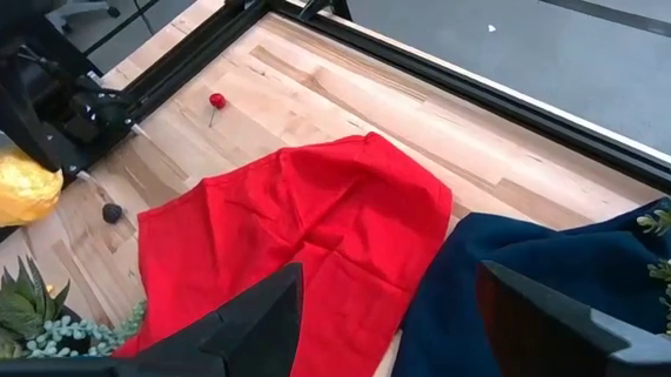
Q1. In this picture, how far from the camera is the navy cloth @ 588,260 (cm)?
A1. 34.0

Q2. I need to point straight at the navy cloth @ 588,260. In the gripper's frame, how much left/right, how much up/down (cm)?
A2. right 19.4, down 10.4

